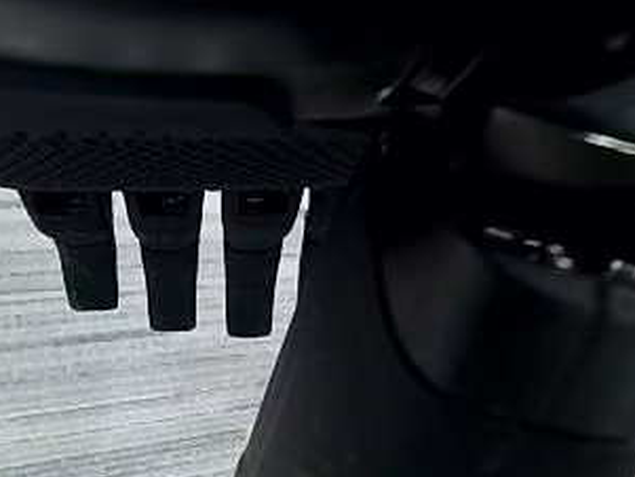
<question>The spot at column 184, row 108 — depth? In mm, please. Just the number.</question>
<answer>61</answer>
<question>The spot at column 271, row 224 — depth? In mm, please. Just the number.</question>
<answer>133</answer>
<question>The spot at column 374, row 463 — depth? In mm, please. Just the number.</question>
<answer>59</answer>
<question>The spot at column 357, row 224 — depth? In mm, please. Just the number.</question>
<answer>62</answer>
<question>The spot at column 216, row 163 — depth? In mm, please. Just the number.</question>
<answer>78</answer>
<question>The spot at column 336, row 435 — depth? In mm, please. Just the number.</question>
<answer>61</answer>
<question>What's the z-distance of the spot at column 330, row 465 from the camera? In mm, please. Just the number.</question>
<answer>61</answer>
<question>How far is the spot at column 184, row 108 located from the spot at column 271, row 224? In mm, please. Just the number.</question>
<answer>73</answer>
